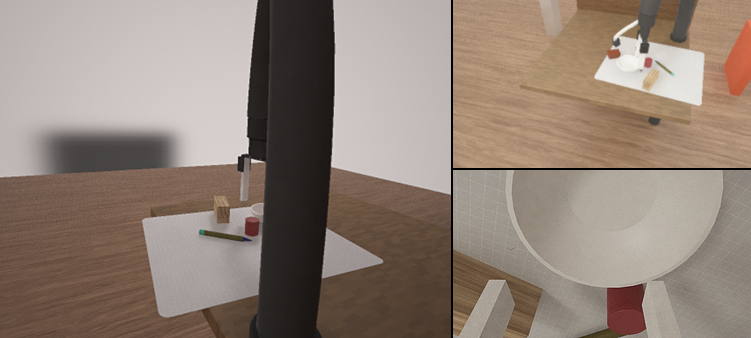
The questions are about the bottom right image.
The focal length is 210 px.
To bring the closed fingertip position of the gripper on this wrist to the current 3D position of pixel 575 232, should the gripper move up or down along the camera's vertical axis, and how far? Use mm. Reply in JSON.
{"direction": "up", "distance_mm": 38}

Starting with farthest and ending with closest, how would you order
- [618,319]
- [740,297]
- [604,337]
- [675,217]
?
[604,337] > [740,297] > [618,319] > [675,217]

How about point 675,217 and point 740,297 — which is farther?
point 740,297

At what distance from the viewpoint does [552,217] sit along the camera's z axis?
139mm

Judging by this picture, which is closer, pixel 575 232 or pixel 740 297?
pixel 575 232

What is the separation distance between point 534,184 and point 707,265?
0.492 feet

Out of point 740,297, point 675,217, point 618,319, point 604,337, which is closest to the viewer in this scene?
point 675,217

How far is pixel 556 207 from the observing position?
139 millimetres

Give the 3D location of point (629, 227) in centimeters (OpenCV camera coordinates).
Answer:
(2.0, -1.9, 15.3)

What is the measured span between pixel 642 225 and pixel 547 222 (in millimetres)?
65

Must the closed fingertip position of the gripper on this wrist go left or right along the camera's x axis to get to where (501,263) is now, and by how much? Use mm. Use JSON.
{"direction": "left", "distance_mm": 73}

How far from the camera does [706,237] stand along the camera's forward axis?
0.120 meters

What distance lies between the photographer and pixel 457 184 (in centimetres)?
14.0

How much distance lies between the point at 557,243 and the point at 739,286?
16.9 cm

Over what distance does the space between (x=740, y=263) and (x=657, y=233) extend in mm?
87

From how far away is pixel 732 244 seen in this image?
0.166m

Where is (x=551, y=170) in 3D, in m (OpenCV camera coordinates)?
(-0.029, -0.049, 0.122)

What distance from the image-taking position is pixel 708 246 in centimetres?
16.7

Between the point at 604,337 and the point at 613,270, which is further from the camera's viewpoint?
the point at 604,337

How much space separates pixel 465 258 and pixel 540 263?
2.38 inches

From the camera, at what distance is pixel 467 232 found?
0.533 feet

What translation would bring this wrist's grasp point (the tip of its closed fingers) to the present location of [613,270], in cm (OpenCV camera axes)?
(2.2, -1.1, 2.6)

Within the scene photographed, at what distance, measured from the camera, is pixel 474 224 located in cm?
15.8

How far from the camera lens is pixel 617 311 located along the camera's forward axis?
162 millimetres

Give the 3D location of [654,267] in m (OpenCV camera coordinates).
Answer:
(0.035, 0.009, 0.143)

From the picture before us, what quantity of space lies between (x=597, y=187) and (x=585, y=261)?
2.03 inches

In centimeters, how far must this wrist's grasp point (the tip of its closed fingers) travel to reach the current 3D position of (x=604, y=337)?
12.6
